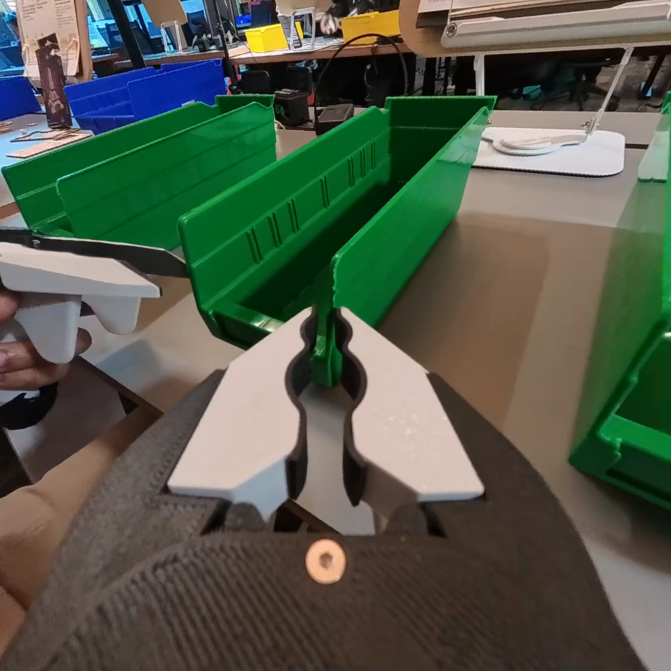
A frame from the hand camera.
[request] Report the depth difference of the long green plastic bin at <318, 218> with respect to the point at <391, 204>.
[reply] 10.0 cm
[request] Tell me how far into the scene the point at <416, 292> sits, measured from the camera.
[reply] 27.4 cm
[request] How far is the grey counter at <485, 285> from where the picture was taken?
[reply] 27.2 cm
[request] How far are the long green plastic bin at <318, 218> and the grey counter at <485, 285> from each other?
[reply] 15.0 cm
[request] Need depth of the point at <350, 330> from the camera.
[reply] 11.4 cm
[request] Camera distance of the point at <2, 98>?
[reply] 109.3 cm
[request] The point at <548, 201> or the point at <12, 87>: which one is farther away from the camera?
[reply] the point at <12, 87>
